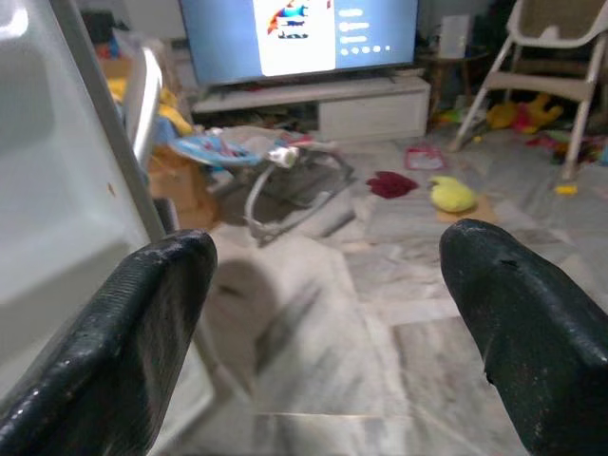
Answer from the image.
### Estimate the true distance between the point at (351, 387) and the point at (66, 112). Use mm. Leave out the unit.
817

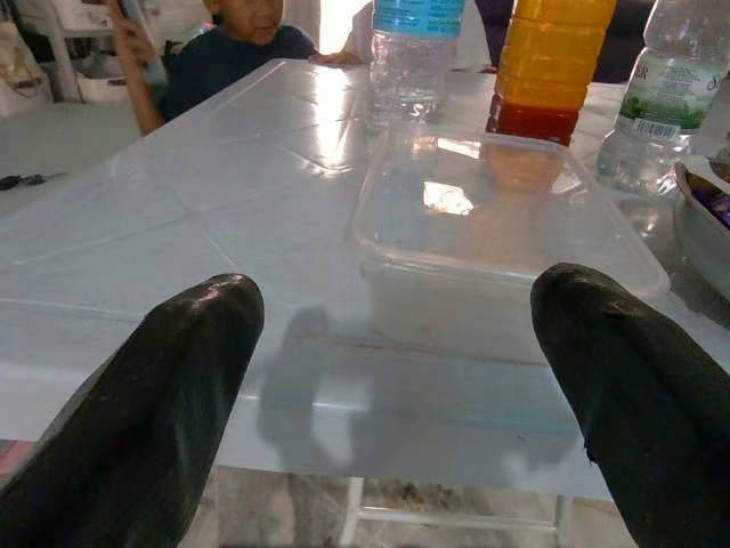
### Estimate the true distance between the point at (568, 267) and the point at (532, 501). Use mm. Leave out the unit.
971

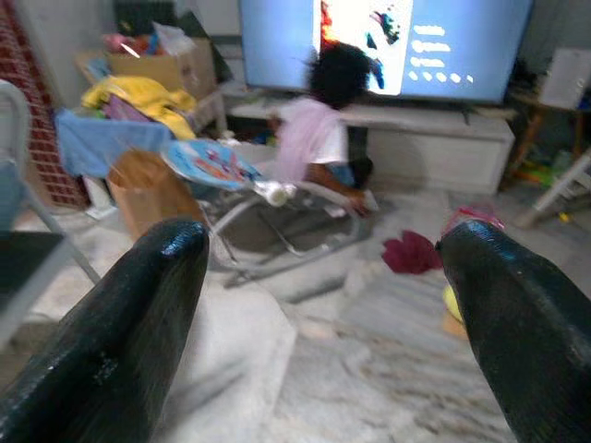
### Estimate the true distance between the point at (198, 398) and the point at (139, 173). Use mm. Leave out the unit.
738

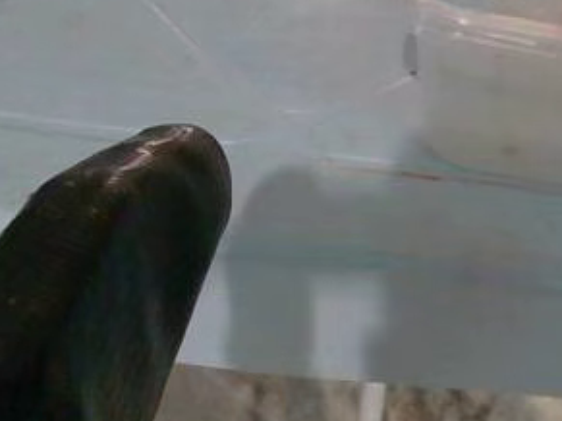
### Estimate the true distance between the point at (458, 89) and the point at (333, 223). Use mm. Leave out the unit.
42

